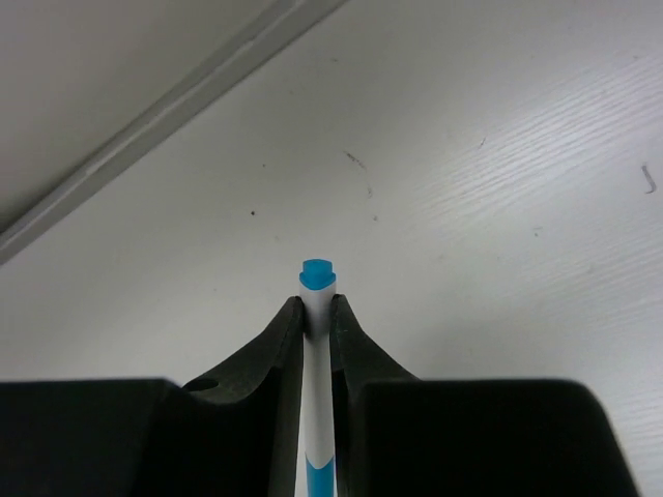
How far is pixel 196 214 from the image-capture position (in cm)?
40.3

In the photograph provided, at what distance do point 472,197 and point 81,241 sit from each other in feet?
1.422

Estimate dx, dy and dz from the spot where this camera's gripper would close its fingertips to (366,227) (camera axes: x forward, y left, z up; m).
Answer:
(0.184, -0.032, 0.039)

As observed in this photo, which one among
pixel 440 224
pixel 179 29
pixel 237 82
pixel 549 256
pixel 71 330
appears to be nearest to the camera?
pixel 549 256

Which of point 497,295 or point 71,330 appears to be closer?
point 497,295

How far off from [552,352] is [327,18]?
0.313 m

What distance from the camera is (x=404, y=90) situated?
0.316m

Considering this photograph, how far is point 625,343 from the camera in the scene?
10.44 inches

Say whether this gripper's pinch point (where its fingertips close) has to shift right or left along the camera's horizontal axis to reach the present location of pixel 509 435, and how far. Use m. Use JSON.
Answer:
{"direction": "right", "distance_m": 0.019}

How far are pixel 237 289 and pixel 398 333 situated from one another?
0.157 m

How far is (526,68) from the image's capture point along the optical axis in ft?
0.926

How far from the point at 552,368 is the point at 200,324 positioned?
1.018ft

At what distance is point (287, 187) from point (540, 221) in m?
0.203

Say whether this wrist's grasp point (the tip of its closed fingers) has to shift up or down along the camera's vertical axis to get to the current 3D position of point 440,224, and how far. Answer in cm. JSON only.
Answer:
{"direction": "up", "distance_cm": 4.0}

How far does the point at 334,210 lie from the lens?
344 mm

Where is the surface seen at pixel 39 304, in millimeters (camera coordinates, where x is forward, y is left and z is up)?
(510, 370, -67)

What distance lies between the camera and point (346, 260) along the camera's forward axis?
0.341 meters

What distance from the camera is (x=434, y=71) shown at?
307mm

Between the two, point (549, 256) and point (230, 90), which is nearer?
point (549, 256)

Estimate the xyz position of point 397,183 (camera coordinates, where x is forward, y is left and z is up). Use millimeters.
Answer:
(322, -50, 53)

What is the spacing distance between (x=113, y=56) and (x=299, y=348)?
342mm

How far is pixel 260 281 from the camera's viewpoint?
37.6 cm

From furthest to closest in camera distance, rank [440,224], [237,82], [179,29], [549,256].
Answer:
1. [237,82]
2. [179,29]
3. [440,224]
4. [549,256]

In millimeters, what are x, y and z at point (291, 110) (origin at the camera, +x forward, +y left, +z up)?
(356, 37, 123)

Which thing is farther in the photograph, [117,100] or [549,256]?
[117,100]

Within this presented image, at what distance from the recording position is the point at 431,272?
314mm

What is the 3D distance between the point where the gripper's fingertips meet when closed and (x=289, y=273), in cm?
21.7
